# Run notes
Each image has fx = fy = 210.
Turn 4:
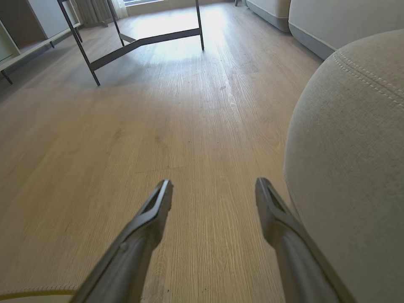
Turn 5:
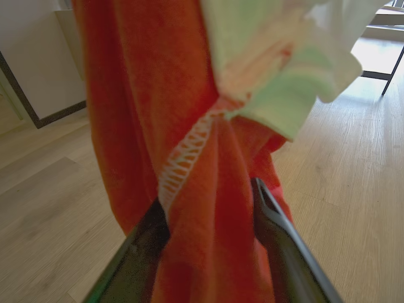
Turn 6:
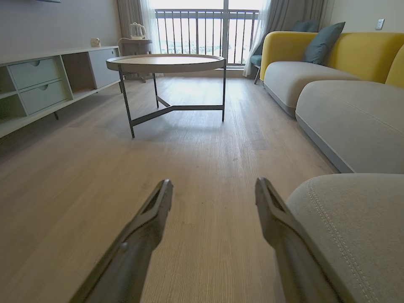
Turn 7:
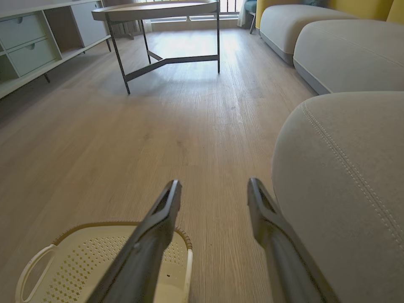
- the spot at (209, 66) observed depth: 66.5 in
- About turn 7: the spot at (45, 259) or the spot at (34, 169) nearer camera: the spot at (45, 259)
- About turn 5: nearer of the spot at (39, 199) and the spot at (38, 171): the spot at (39, 199)
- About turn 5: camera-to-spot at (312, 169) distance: 30.1 in
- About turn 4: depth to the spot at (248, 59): 43.2 in
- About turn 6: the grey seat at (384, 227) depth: 10.4 in
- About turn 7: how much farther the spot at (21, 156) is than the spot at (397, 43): 11.1 in
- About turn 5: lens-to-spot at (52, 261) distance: 22.2 in
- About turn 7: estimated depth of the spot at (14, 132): 44.4 in
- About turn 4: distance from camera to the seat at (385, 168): 5.8 in
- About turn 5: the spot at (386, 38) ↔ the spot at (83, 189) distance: 130.1 in
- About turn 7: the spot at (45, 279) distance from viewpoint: 15.6 in
